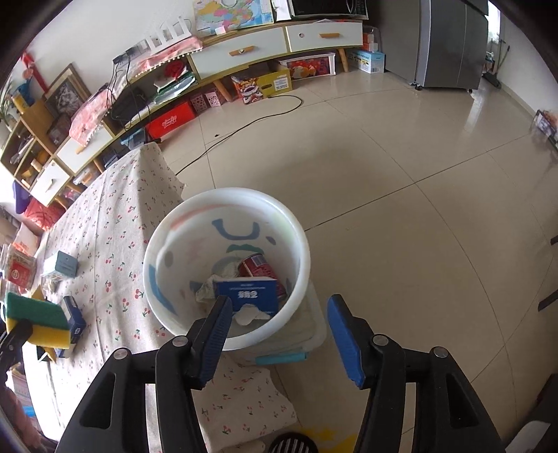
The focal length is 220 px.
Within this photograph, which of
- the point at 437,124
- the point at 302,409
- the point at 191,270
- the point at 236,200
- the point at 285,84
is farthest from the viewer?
the point at 285,84

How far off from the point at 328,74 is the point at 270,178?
0.922 meters

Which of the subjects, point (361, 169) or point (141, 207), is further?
point (361, 169)

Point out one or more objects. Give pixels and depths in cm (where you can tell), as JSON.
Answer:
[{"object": "blue booklet", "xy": [248, 294]}, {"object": "red can", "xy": [260, 268], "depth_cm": 34.2}, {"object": "pale carton", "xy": [65, 265]}, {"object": "sponge", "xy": [37, 321]}, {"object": "tablecloth", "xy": [115, 216], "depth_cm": 27.6}, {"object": "teal handle", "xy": [283, 357], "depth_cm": 32.2}]

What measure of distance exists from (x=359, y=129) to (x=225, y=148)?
1.738 feet

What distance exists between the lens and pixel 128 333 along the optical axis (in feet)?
0.616

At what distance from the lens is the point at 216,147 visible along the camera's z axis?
2.600 ft

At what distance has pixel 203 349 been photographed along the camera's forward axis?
2.81 inches

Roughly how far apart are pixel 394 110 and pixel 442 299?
0.828 metres

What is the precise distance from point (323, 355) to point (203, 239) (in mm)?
348

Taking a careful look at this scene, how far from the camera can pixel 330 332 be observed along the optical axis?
0.439 meters

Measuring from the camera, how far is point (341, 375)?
39.6cm

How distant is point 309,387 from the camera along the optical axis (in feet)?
1.297

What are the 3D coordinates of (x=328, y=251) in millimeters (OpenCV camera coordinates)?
(118, 16, 523)

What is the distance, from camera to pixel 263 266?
34.8 cm

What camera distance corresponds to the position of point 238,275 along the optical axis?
359 millimetres

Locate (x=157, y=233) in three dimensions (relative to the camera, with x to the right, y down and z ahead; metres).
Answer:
(-0.146, -0.014, 0.226)
